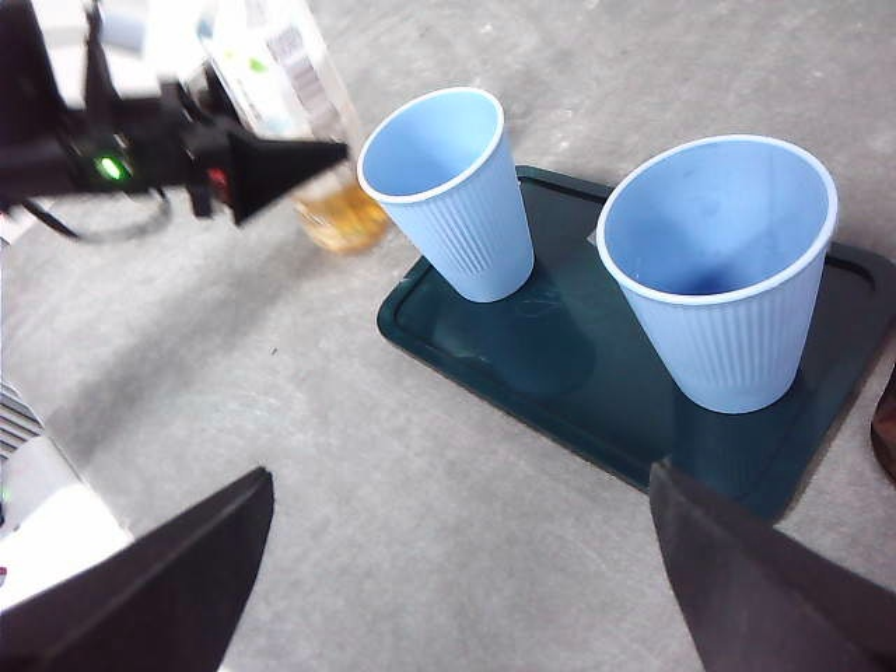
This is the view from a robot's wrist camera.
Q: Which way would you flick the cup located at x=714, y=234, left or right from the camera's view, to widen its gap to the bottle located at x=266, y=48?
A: right
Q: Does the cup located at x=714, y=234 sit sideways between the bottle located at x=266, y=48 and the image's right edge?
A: yes
